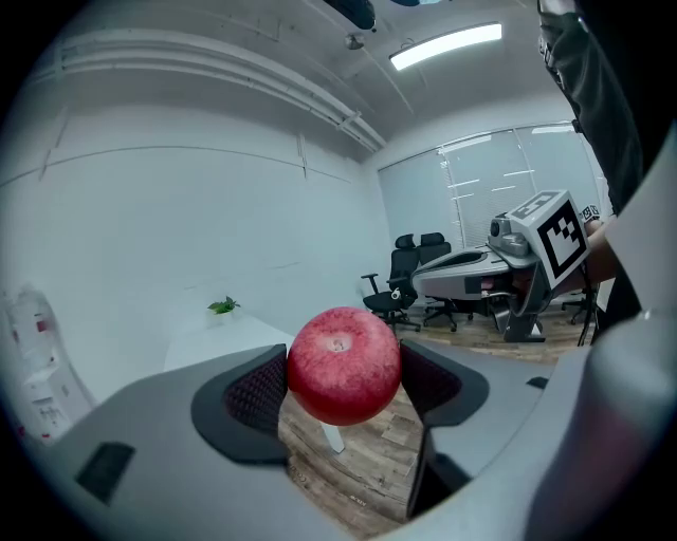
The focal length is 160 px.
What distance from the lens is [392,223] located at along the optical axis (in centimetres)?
253.6

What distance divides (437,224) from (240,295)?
257.5 centimetres

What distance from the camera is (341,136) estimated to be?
2.215 m

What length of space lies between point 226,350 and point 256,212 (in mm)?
1071

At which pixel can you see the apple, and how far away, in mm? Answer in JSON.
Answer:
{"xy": [343, 365], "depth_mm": 67}

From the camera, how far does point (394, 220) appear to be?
2.515 m

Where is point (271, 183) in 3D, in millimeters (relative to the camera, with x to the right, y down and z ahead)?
(-645, -794, 1335)

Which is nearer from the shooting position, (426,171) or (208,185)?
(208,185)

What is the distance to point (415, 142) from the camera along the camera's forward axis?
1969 millimetres

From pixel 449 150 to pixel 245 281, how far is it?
2980mm

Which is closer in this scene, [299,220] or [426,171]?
[299,220]

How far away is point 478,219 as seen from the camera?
1727 mm

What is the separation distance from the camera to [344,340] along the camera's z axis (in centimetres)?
7.7

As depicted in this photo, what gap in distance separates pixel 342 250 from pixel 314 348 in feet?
6.514

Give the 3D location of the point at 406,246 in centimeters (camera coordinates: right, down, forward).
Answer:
(86.7, -27.0, 197.7)

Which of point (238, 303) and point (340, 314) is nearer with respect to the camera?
point (340, 314)

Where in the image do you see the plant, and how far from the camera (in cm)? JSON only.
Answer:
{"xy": [223, 306], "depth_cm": 91.7}

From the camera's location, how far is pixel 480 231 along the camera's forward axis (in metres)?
1.743

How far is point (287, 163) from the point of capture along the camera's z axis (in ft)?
4.797
